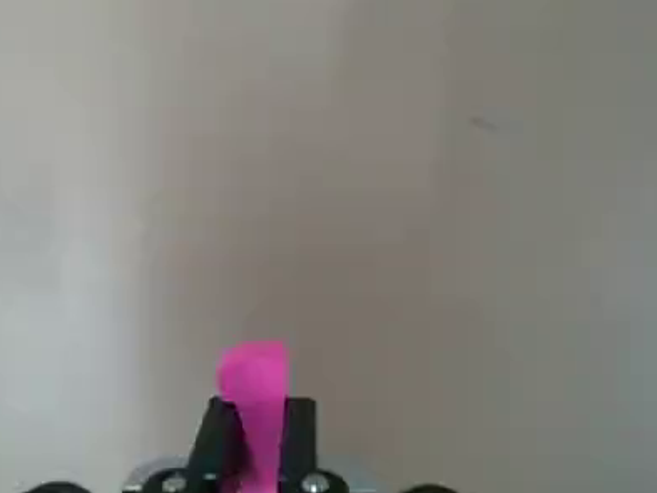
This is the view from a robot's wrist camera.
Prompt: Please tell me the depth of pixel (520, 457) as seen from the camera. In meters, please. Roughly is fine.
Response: 0.26 meters

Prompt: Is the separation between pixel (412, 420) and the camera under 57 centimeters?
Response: yes

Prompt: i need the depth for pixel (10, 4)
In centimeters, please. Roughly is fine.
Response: 23 centimeters

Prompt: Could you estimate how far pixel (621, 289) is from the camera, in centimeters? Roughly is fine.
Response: 26 centimeters

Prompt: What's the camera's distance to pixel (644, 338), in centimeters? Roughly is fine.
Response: 26 centimeters

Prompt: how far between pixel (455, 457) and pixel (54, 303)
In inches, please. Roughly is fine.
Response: 7 inches

